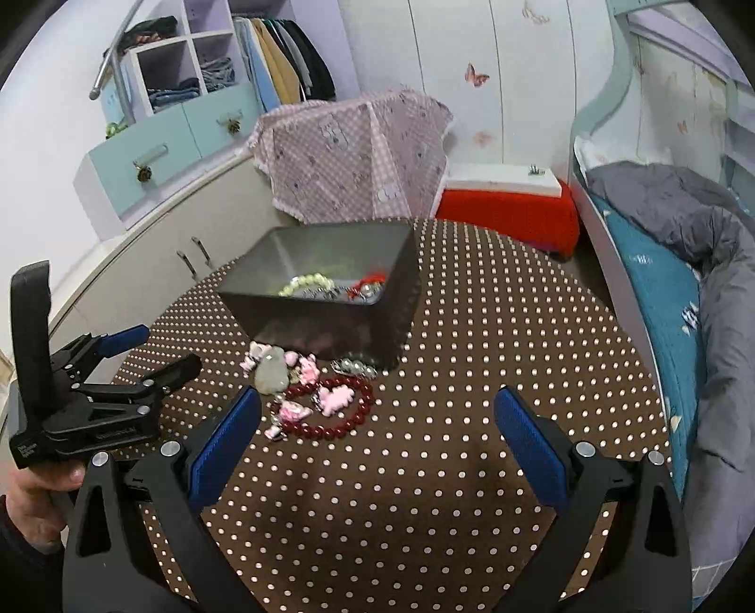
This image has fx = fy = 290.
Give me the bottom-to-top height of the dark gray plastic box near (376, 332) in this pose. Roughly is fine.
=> 64 millimeters
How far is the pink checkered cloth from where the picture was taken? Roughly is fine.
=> 793 millimeters
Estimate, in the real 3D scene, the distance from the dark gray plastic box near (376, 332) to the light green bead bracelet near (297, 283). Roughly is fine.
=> 148 millimeters
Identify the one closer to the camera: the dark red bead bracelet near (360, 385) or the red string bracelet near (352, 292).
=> The dark red bead bracelet
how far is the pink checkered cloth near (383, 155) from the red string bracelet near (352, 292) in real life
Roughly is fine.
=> 687 millimeters
